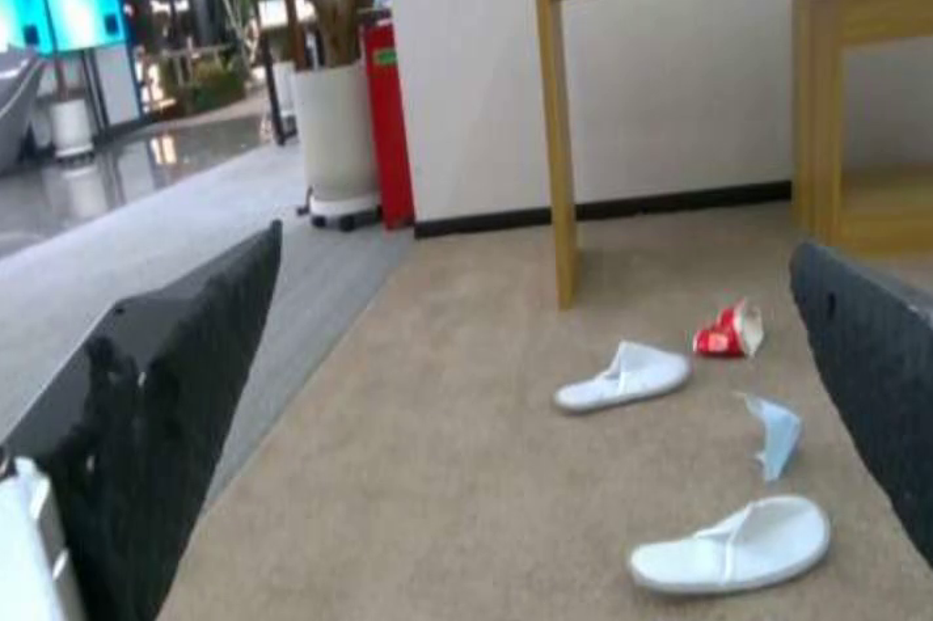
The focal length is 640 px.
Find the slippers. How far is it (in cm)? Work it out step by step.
Location: (737, 546)
Edge pixels: (647, 588), (827, 519)
Apparent size = √((827 - 647)² + (588 - 519)²) = 193 px
Physical size ≈ 23.6 cm
Depth = focal length × physical size / apparent size = 640 × 23.6 / 193 = 78.3 cm
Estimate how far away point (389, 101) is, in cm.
225.3
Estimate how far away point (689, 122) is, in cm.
196.3
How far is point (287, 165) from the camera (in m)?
3.98
